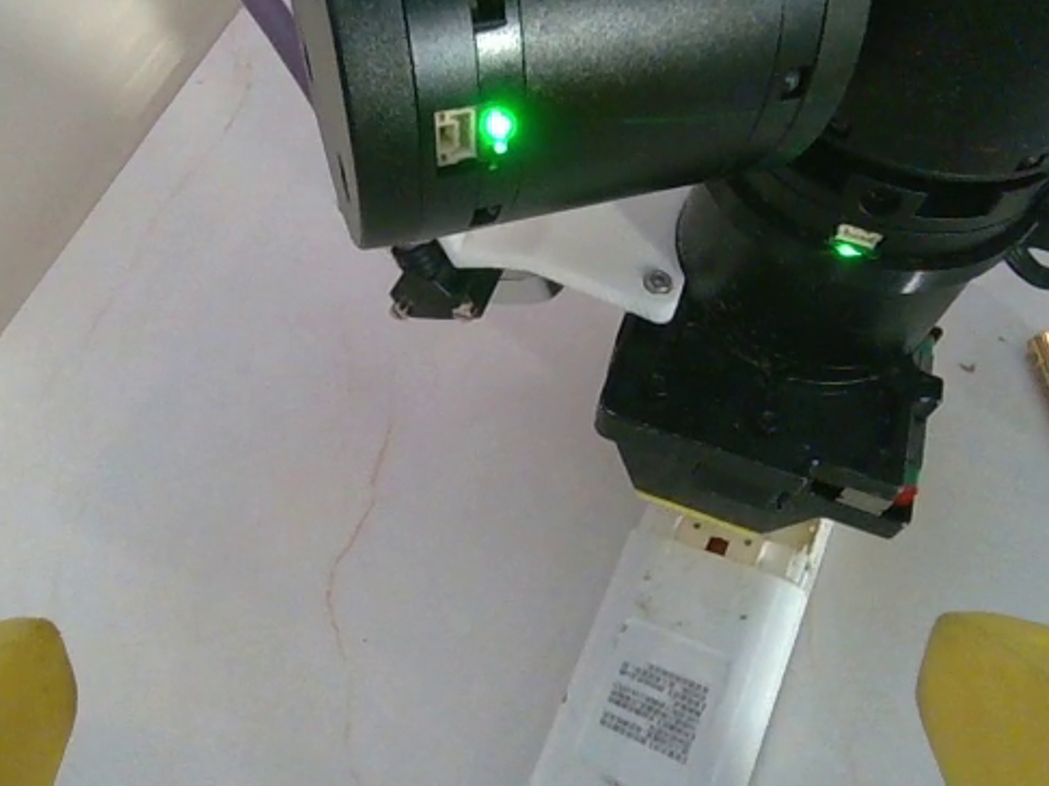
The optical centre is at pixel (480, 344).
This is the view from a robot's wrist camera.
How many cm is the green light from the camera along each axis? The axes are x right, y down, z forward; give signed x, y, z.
0.2, -2.3, 9.2
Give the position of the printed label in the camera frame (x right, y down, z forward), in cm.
4.9, 10.1, 23.8
